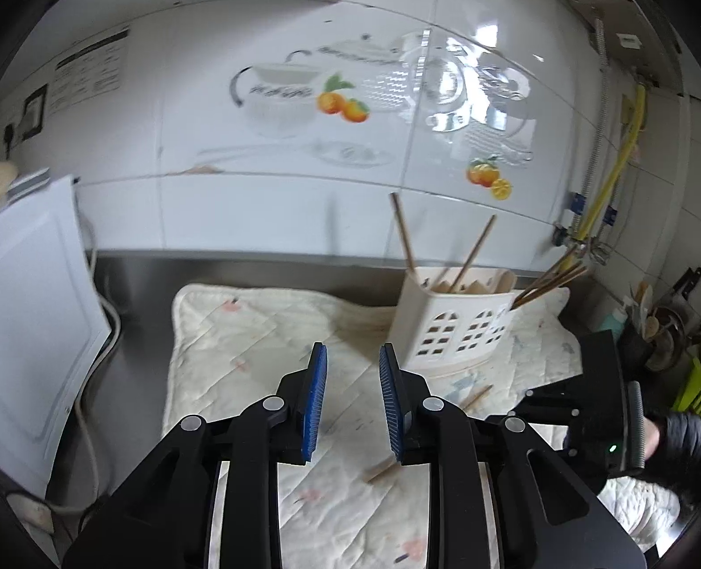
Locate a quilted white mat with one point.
(226, 333)
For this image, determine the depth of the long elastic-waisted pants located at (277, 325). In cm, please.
Not in this picture
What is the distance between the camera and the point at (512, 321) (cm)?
48.5
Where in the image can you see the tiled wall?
(284, 204)
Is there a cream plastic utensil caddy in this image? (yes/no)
Yes
